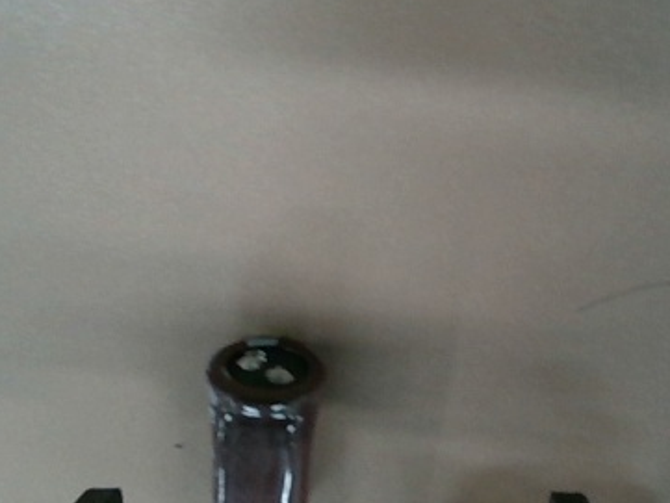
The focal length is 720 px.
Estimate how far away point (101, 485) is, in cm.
21.9
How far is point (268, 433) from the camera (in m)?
0.175
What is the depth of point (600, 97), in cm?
16.8
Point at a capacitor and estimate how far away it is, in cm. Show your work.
Location: (266, 379)
Edge pixels: (214, 460), (309, 460)
Size in pixels = 309 - 214 = 95 px
Physical size ≈ 2.4 cm
Depth = focal length · physical size / size in pixels = 720 · 2.4 / 95 = 18.2 cm
